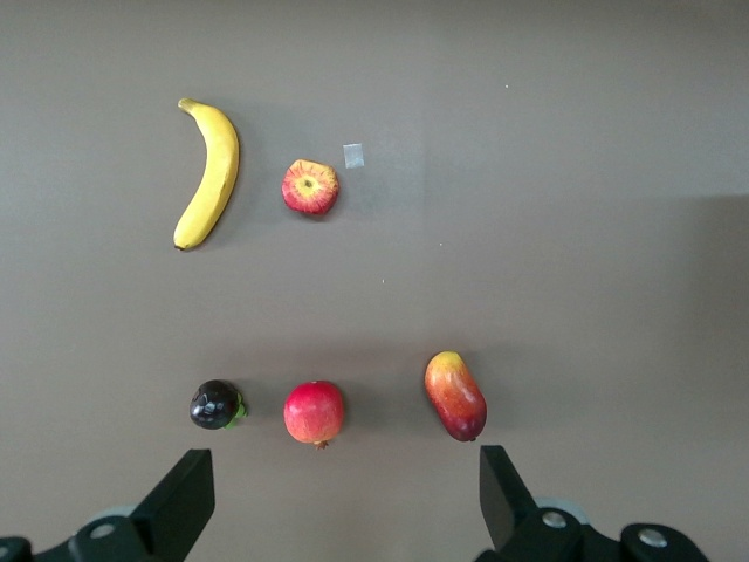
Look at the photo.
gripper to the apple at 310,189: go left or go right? Left
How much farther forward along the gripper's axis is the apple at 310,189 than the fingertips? Approx. 15 inches
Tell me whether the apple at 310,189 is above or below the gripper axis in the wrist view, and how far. Up: 6 inches
